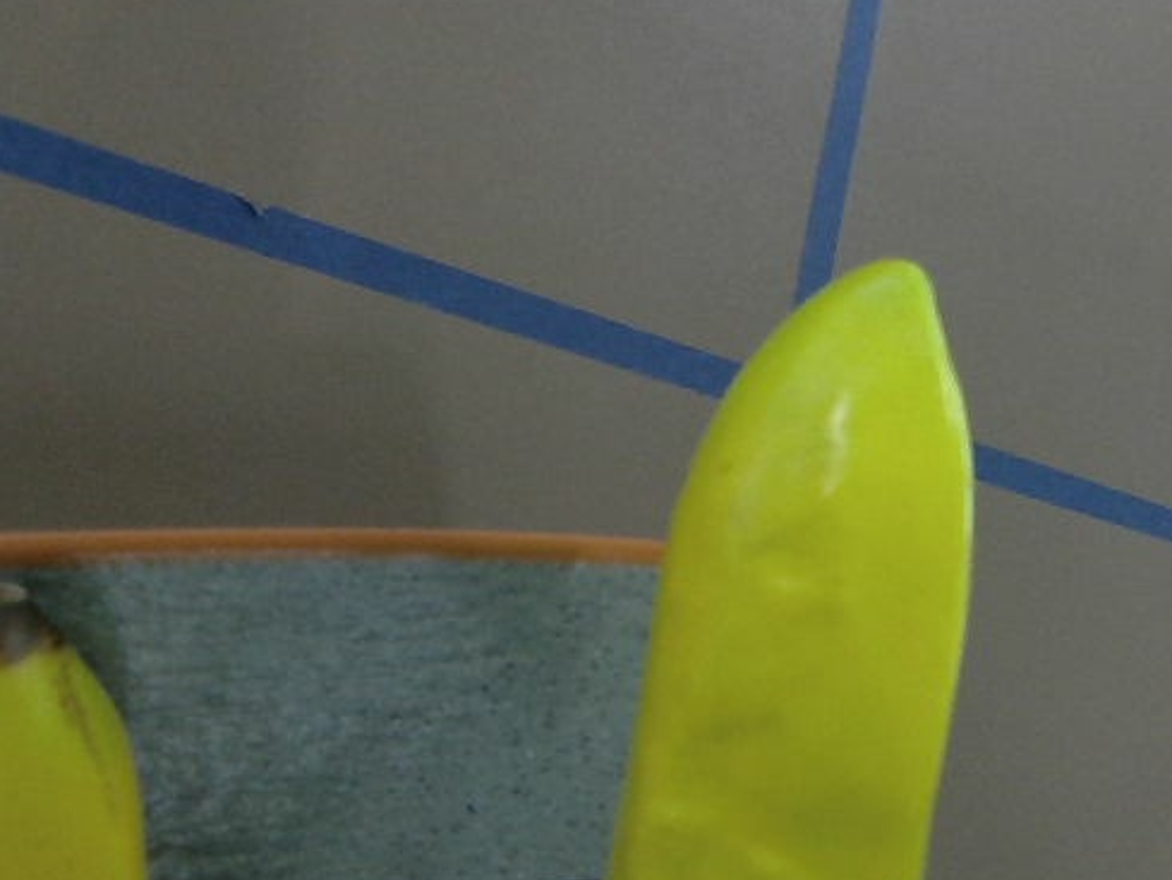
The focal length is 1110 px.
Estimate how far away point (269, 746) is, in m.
0.172
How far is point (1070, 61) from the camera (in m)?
0.344
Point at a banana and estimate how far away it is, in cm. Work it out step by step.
Position in the image: (808, 627)
Opposite edges: (665, 569), (965, 621)
Apparent size = sqrt((965 - 665)**2 + (621 - 569)**2) = 304 px
Physical size ~ 3.7 cm
Distance from the camera = focal length * physical size / apparent size = 1110 * 3.7 / 304 = 13.5 cm
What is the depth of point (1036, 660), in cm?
31.2
